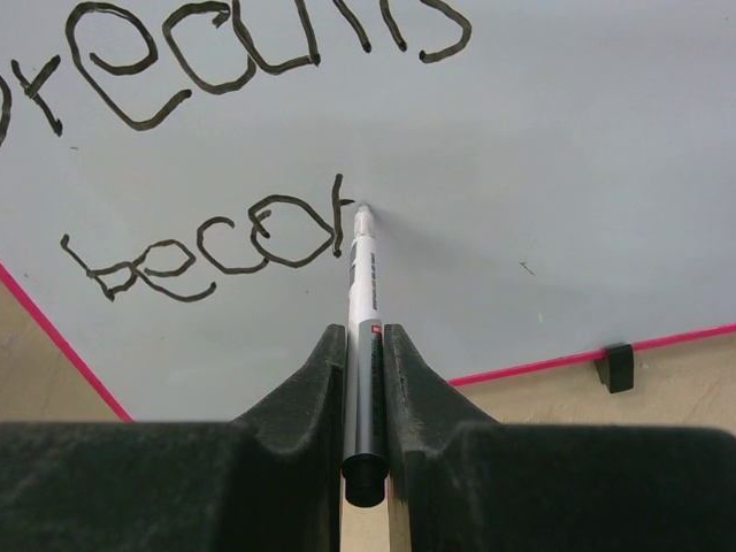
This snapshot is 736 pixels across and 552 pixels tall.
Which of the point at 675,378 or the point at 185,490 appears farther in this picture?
the point at 675,378

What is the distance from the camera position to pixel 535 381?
291 mm

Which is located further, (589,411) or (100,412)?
(100,412)

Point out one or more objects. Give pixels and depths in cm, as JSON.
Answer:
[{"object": "white-and-black marker", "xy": [362, 277], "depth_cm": 16.4}]

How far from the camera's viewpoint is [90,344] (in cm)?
25.6

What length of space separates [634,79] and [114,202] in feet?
0.692

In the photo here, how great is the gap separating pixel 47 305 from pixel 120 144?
0.326 feet

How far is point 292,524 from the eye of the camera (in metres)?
0.056

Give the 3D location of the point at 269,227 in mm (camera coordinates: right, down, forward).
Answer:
(-43, -21, 218)

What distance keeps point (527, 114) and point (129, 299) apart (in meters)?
0.197

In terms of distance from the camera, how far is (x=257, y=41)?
0.175 m

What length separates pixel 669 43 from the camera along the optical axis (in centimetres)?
17.6

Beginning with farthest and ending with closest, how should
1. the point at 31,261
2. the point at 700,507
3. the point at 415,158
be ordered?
the point at 31,261, the point at 415,158, the point at 700,507

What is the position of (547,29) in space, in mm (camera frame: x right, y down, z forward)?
(62, -85, 172)

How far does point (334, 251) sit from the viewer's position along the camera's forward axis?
0.741 feet

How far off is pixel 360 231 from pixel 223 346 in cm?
11.1

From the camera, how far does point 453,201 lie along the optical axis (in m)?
0.211

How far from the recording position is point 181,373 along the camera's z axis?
269 mm
